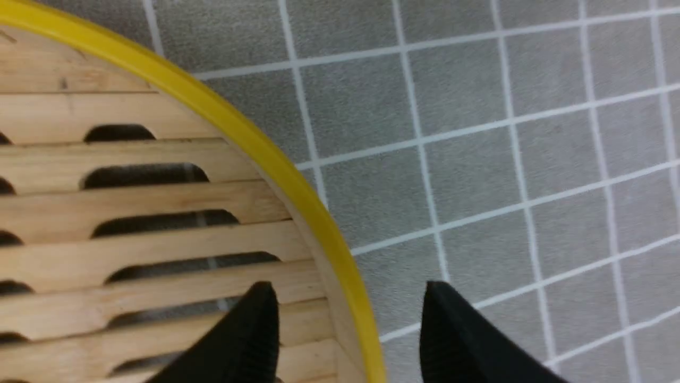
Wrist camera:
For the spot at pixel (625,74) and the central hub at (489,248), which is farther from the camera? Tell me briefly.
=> The camera can't see the central hub from here.
